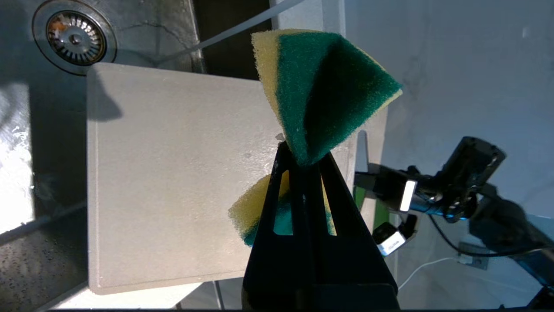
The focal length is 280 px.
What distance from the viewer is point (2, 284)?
1.073ft

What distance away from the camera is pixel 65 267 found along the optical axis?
348 millimetres

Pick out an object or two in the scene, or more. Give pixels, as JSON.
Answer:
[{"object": "sponge", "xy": [320, 91]}, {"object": "board", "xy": [172, 173]}, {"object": "round drain", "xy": [75, 37]}]

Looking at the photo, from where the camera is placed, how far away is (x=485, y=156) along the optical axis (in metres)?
0.378

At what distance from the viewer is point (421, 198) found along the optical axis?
0.396 m

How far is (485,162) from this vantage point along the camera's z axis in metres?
0.377
